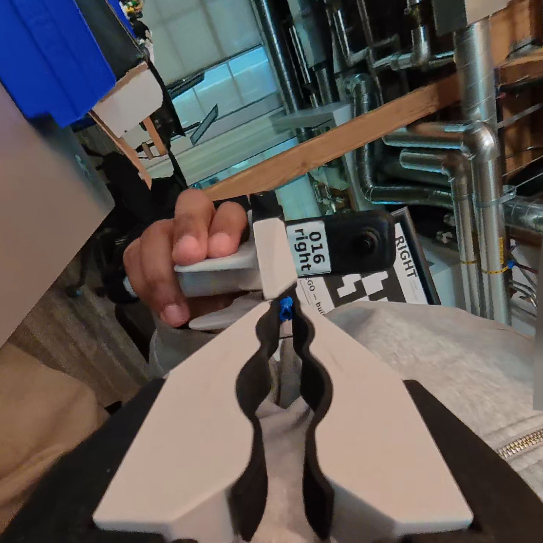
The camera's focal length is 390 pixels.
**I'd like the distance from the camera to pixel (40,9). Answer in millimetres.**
432 millimetres

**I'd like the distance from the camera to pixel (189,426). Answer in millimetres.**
78 millimetres

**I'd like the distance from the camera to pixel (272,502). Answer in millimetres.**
216 millimetres

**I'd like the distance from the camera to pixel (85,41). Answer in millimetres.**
444 millimetres

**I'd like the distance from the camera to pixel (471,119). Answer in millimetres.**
2782 millimetres

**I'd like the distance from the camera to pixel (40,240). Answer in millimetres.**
329 millimetres

